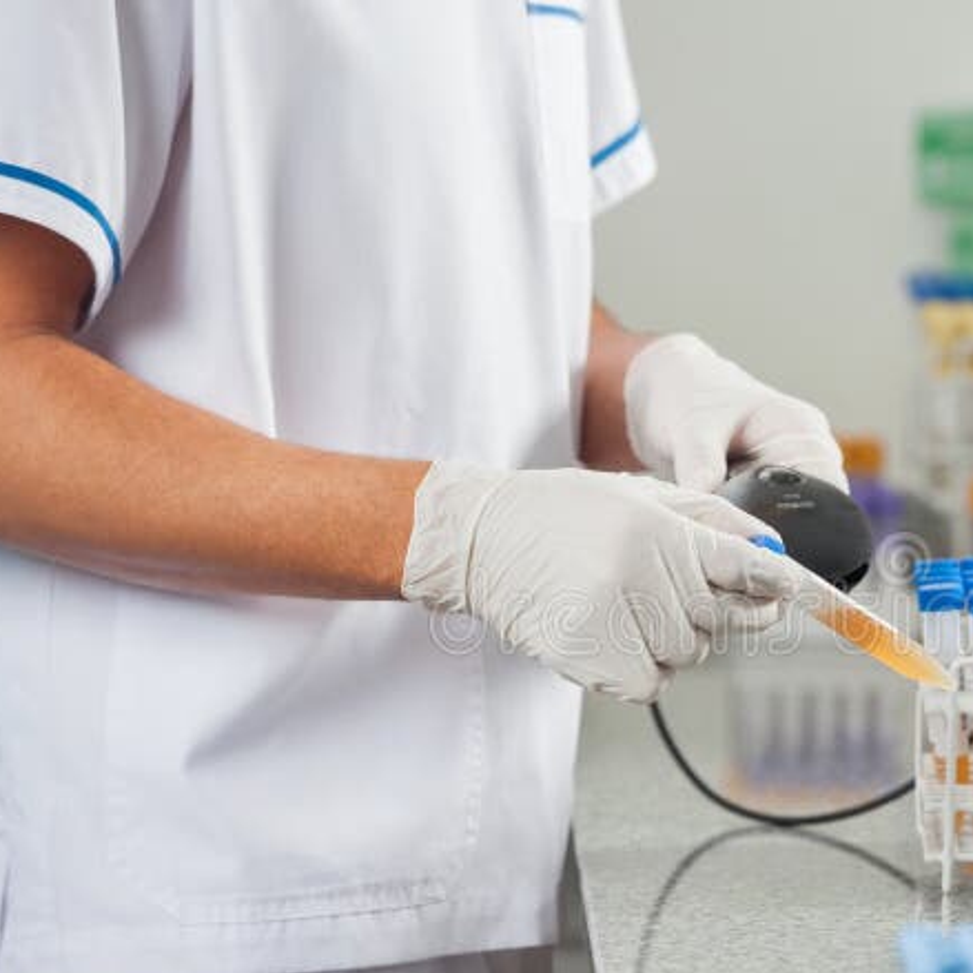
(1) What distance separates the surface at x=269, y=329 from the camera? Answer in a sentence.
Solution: The estimated depth of the surface at x=269, y=329 from the camera is 1.474 m.
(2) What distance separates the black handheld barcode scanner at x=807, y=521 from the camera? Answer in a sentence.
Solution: The estimated depth of the black handheld barcode scanner at x=807, y=521 from the camera is 1.519 m.
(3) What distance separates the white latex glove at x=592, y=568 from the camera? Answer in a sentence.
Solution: The estimated depth of the white latex glove at x=592, y=568 from the camera is 1.402 m.
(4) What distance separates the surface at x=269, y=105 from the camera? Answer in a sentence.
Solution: The estimated depth of the surface at x=269, y=105 from the camera is 1.447 m.
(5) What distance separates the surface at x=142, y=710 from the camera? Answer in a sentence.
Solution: The estimated depth of the surface at x=142, y=710 from the camera is 1.453 m.
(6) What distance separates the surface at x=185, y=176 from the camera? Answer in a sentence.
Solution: The estimated depth of the surface at x=185, y=176 from the camera is 1.451 m.
